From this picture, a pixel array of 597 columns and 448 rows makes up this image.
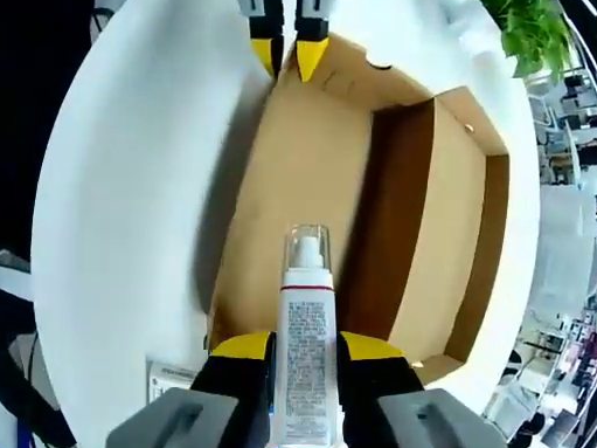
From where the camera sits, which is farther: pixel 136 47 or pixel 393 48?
pixel 393 48

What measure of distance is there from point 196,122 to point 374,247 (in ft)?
0.768

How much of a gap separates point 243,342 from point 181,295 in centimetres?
16.8

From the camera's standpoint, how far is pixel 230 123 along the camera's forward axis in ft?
0.786

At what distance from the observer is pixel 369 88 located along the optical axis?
24.2 centimetres

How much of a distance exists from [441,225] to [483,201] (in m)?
0.124

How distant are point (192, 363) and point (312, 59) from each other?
33.6cm

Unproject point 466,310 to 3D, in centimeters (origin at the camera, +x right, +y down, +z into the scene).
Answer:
(22.9, 11.8, 26.3)

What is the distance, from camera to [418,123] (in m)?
0.234

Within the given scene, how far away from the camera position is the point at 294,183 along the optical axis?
0.861ft

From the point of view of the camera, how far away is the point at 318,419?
0.245 feet

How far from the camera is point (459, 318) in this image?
0.268m

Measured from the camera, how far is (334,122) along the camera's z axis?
0.275m

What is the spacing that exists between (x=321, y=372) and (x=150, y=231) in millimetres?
212

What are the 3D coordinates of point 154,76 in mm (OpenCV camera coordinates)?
(-163, -167, 208)

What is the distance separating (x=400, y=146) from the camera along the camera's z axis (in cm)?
25.8

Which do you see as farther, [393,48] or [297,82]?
[393,48]

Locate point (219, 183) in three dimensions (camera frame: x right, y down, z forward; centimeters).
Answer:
(-8.0, -4.1, 23.9)

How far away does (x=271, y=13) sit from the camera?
149mm

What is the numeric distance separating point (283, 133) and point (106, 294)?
0.868 feet
